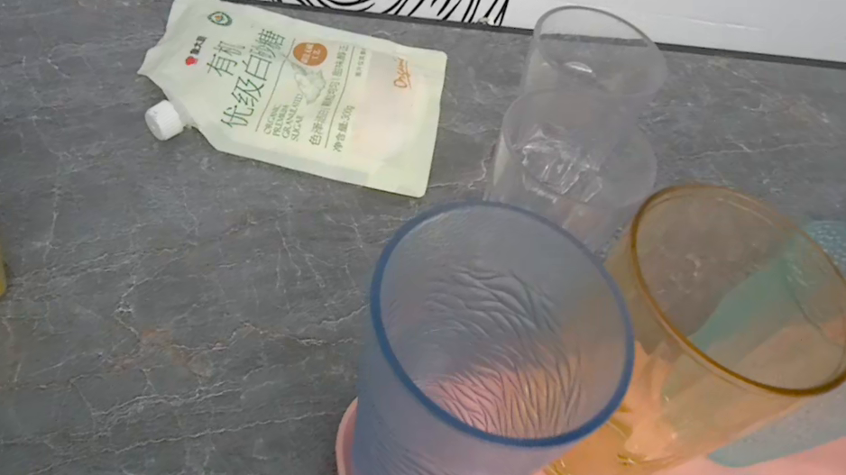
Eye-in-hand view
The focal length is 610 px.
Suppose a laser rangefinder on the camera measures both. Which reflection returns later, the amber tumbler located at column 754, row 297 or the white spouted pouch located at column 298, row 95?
the white spouted pouch
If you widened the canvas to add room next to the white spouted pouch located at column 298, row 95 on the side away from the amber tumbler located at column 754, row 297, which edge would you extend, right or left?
left
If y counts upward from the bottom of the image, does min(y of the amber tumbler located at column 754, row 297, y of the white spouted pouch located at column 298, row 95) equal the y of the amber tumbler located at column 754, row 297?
yes
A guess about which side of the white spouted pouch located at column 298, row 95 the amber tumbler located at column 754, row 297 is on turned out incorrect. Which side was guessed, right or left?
left
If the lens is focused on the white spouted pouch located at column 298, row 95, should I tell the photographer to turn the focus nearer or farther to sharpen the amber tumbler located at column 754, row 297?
nearer
